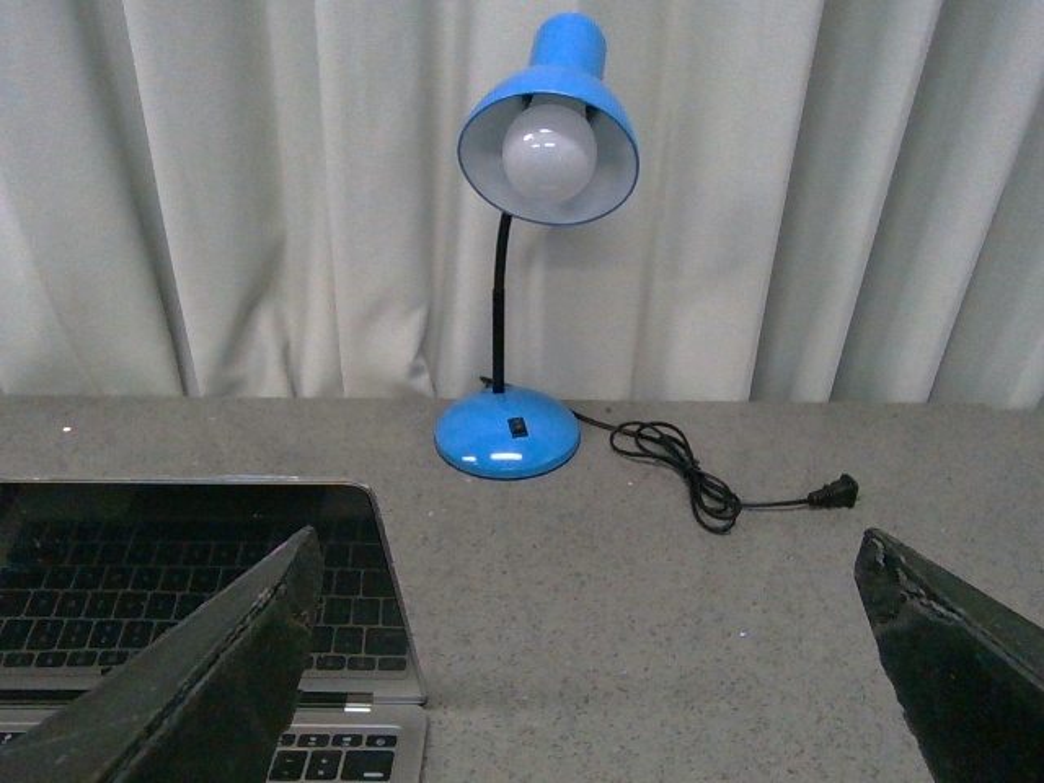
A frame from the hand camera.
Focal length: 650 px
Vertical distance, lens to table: 35.2 centimeters.
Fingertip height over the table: 28.1 centimeters.
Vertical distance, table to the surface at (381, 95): 29.7 centimeters.
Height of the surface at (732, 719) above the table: 0.0 centimeters.
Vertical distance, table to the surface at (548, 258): 15.5 centimeters.
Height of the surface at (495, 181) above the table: 25.8 centimeters.
